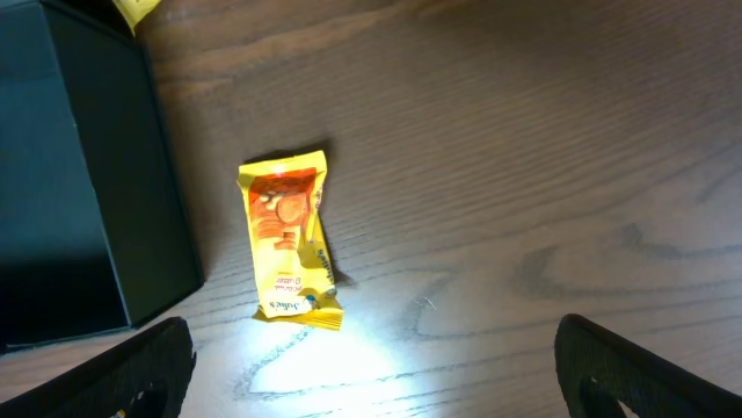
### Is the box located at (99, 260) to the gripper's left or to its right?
Left

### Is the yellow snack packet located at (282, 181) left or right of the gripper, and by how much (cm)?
5.8 cm left

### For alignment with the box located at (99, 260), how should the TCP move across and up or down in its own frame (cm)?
20.6 cm left / 8.4 cm down

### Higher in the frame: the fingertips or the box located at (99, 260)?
The box located at (99, 260)

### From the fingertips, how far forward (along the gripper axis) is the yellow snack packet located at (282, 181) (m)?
0.166 m

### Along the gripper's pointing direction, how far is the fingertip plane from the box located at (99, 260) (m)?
0.168 m

